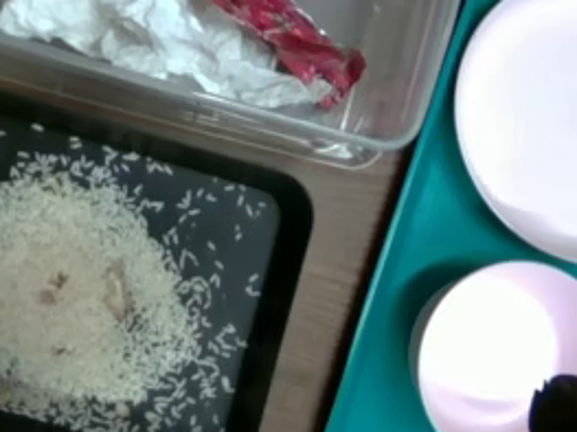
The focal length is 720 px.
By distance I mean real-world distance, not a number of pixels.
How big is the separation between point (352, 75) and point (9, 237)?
224 mm

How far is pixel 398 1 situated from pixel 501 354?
22.9 cm

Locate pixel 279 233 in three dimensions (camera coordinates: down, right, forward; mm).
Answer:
(10, -7, 444)

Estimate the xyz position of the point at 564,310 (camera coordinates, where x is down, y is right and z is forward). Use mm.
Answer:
(58, 170, 477)

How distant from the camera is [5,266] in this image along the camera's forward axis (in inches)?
15.96

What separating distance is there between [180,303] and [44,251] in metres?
0.09

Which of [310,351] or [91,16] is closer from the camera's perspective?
[91,16]

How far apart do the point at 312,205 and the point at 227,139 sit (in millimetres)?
66

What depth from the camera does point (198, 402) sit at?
0.43 metres

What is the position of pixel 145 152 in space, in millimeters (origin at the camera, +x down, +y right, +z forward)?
(-38, -87, 425)

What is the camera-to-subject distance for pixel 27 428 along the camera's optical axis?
409 millimetres

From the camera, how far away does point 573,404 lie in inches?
3.72

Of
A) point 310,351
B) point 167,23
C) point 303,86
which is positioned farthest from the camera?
point 310,351

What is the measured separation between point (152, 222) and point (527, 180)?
0.789ft

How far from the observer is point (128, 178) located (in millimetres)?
423

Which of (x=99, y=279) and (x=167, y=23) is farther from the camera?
(x=99, y=279)

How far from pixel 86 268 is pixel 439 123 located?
23.9 cm

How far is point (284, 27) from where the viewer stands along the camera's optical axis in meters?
0.41

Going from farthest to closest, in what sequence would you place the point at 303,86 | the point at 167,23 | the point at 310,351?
the point at 310,351 > the point at 303,86 > the point at 167,23

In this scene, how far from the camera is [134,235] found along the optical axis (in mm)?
423

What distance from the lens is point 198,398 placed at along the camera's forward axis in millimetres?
432

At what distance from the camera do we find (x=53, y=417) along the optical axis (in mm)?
413

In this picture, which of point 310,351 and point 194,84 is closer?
point 194,84
